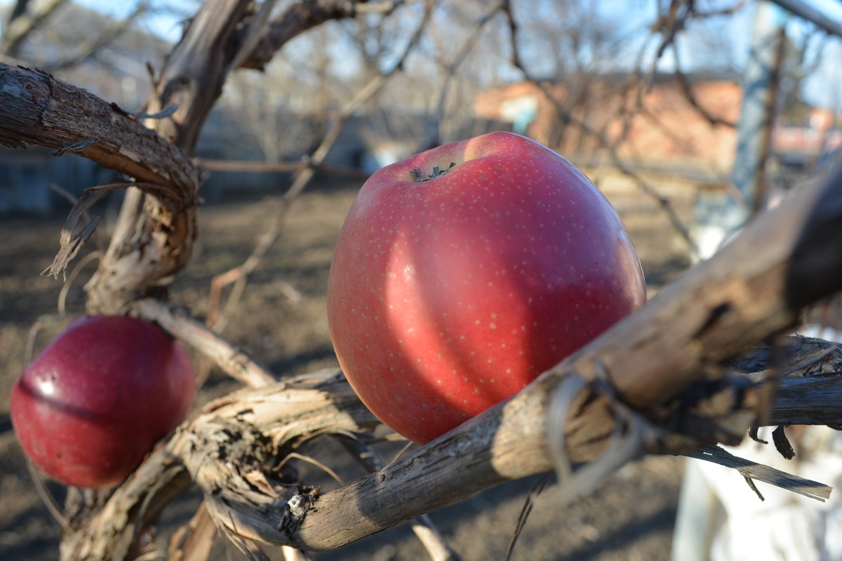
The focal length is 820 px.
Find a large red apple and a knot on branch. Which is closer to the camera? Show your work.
Large red apple: pixel (471, 278), depth ≈ 18.3 cm
Knot on branch: pixel (245, 481), depth ≈ 23.4 cm
Depths: 18.3 < 23.4
Closer to the camera: large red apple
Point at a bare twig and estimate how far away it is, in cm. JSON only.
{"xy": [206, 343], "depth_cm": 28.6}
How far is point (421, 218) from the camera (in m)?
0.189
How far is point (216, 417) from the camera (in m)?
0.259
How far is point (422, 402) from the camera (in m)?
0.194
